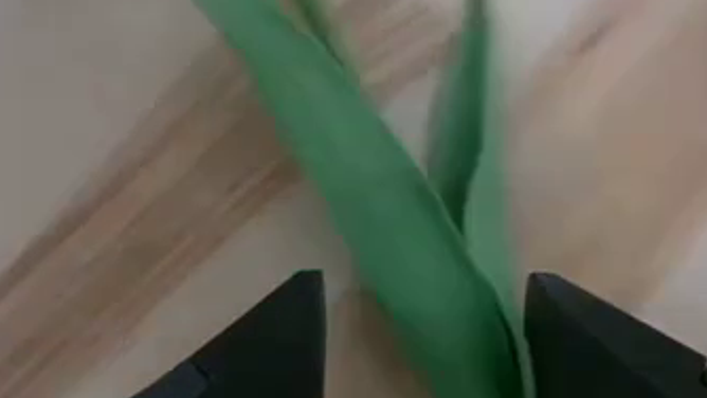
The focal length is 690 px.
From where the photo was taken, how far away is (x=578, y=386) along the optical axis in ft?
0.279

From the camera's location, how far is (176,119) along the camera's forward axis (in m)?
0.136

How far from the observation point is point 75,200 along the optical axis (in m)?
0.133

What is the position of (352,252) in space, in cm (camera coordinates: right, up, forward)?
(0.0, -1.1, 13.6)

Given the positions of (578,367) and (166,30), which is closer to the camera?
(578,367)

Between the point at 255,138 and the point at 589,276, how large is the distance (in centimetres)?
7.7

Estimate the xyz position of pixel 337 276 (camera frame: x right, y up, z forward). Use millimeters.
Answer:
(-3, -15, 139)

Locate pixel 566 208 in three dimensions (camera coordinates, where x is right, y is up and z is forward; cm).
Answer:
(4.5, -0.2, 14.6)

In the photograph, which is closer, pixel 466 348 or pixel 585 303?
pixel 585 303

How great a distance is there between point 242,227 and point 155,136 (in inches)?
0.97

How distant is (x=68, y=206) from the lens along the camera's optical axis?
132 millimetres

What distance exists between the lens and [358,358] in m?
0.140

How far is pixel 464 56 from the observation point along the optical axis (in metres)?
0.141

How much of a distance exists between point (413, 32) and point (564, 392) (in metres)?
0.079

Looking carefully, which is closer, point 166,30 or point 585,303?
point 585,303

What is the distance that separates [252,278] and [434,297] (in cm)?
3.7

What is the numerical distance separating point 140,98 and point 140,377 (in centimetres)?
5.5

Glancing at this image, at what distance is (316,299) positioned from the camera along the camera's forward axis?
0.310 feet

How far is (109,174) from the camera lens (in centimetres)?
13.4

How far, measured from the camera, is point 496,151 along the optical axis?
142 mm
